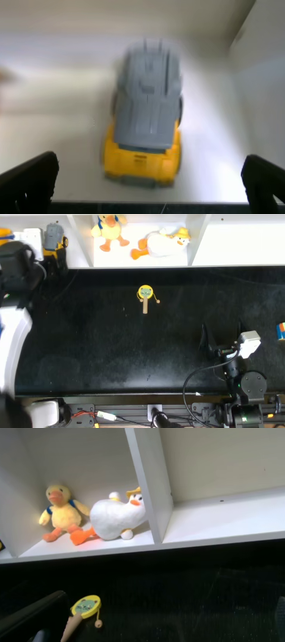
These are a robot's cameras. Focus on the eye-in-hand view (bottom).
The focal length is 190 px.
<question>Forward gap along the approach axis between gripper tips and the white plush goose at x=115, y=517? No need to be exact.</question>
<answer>~23 centimeters</answer>
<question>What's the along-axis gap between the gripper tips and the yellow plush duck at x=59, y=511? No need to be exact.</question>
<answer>~30 centimeters</answer>
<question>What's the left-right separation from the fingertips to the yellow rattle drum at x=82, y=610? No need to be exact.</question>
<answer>14 centimeters to the left</answer>
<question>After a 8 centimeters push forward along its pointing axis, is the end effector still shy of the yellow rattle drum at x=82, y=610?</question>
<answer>yep</answer>
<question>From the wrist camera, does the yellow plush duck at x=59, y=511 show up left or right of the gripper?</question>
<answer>left</answer>
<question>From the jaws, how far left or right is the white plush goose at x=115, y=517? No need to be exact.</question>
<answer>10 centimeters to the left</answer>
